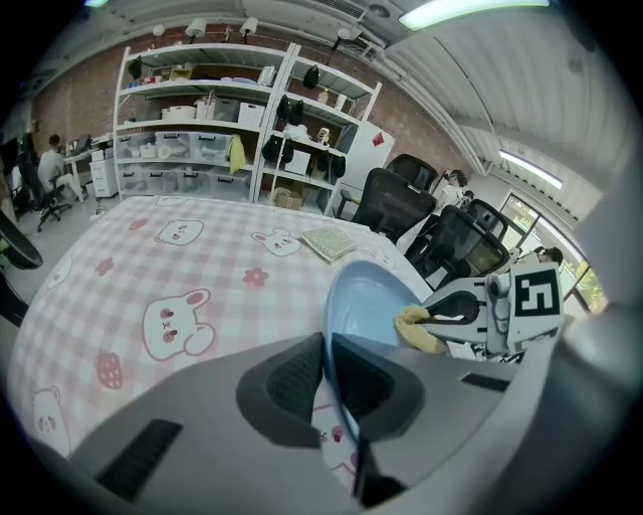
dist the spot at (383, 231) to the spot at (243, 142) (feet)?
5.9 feet
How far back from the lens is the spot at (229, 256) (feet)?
0.7 feet
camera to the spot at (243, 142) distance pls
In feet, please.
4.5 feet
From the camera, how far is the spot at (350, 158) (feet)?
5.4 feet
